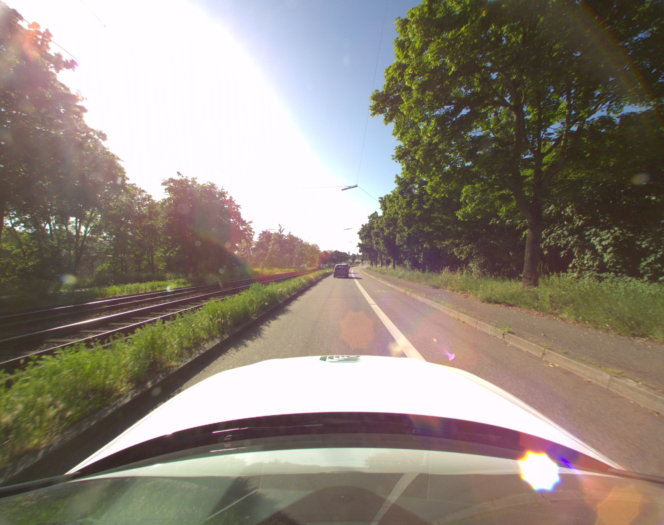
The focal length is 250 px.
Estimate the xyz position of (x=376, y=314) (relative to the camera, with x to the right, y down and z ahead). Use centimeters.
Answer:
(119, 155, 733)

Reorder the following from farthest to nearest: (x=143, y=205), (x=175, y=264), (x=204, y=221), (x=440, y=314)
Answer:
(x=175, y=264)
(x=143, y=205)
(x=204, y=221)
(x=440, y=314)

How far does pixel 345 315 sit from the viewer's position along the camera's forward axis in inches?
285

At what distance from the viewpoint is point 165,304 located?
28.2ft

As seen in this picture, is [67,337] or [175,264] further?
[175,264]

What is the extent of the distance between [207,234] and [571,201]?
110 feet

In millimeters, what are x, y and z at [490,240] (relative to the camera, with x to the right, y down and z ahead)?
(9260, -1239, 14912)

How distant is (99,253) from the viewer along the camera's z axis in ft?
91.0

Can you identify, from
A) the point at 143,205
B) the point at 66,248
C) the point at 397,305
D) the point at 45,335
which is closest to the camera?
the point at 45,335

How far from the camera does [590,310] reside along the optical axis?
5.44 m

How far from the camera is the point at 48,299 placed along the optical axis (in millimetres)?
8988

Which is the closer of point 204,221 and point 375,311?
point 375,311

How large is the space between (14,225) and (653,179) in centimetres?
3976

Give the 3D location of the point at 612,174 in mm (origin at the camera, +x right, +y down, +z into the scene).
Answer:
(9546, -2939, 8610)

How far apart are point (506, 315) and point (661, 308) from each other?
2.63 m

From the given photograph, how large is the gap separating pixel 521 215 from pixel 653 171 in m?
4.49

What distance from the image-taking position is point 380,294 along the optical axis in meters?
12.0

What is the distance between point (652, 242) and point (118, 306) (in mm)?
17825

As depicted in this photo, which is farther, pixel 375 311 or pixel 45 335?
pixel 375 311

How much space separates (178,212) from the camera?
88.5ft

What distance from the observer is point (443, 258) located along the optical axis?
27.0 m

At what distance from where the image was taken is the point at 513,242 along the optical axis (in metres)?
13.6

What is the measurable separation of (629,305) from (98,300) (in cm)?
1622
